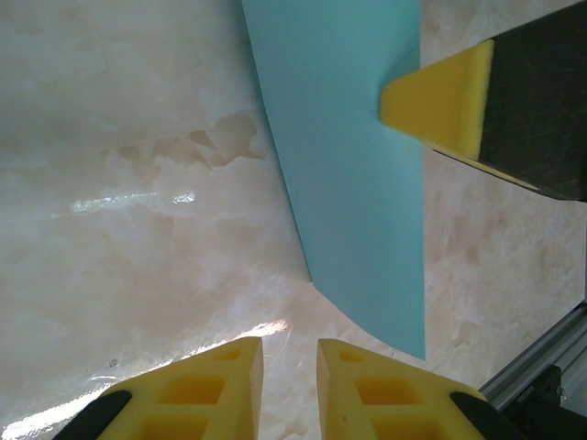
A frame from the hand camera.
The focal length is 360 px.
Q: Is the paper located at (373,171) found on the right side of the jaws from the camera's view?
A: yes
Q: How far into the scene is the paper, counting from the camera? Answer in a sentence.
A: Seen from the camera, the paper lies at a depth of 13.6 cm.
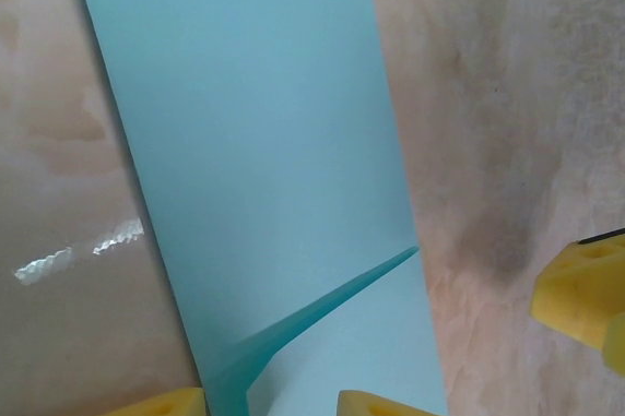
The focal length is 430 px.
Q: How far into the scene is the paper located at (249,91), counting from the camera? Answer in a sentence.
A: Seen from the camera, the paper located at (249,91) lies at a depth of 10.7 cm.
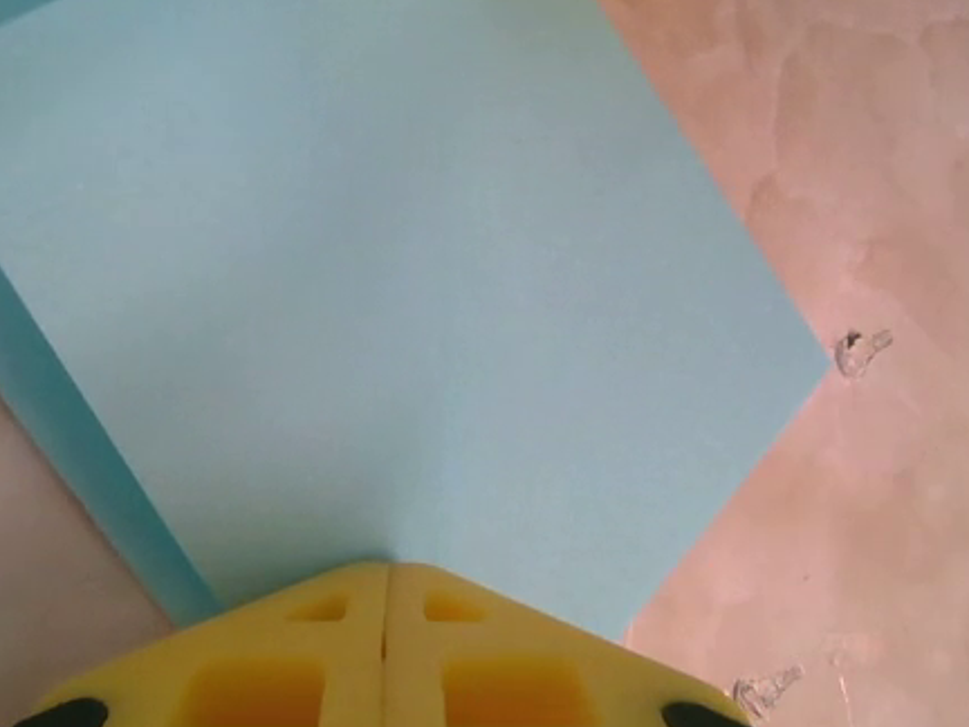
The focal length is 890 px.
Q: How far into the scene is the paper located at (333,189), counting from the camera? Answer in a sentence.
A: Seen from the camera, the paper located at (333,189) lies at a depth of 10.0 cm.
